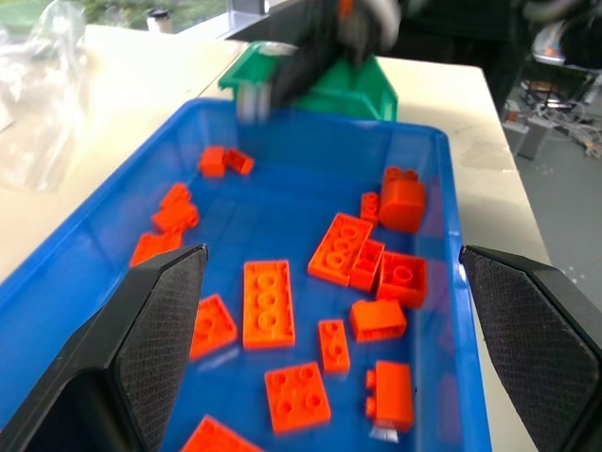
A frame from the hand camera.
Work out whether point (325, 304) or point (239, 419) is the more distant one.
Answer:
Point (325, 304).
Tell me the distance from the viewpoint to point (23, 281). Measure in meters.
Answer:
0.181 m.
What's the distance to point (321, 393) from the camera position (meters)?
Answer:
0.191 m.
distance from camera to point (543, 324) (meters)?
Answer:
0.068 m.
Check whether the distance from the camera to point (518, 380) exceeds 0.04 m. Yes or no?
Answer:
Yes.
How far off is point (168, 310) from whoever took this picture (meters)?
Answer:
0.074 m.
